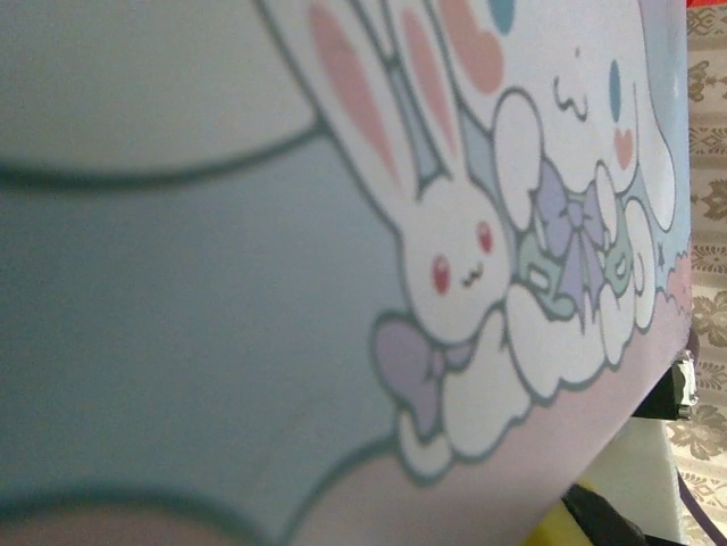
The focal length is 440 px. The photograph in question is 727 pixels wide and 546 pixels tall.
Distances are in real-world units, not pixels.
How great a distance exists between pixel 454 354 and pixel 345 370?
16mm

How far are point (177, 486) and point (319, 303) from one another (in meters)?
0.021

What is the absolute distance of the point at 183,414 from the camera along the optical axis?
0.126 feet

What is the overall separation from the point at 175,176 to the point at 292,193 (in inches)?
0.43

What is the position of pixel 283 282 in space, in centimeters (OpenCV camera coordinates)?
(-0.8, 0.1, 4.3)

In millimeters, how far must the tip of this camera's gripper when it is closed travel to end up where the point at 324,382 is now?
54

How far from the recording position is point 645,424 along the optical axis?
0.140m

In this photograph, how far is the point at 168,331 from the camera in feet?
0.123

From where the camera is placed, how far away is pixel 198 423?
3.9 cm

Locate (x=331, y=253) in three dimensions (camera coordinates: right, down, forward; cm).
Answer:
(-0.4, -0.2, 4.6)

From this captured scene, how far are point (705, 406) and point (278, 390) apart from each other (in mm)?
664

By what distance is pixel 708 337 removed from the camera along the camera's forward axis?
0.531 meters

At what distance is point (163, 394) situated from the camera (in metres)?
0.037

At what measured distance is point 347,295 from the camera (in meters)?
0.047

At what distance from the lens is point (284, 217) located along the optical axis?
4.3cm

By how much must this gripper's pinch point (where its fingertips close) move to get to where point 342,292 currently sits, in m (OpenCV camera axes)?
(-0.004, -0.032, -0.047)

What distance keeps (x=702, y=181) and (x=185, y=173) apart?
657 mm

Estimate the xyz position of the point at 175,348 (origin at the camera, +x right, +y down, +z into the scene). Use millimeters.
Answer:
(-17, 6, 38)

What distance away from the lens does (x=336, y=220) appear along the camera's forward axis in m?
0.046
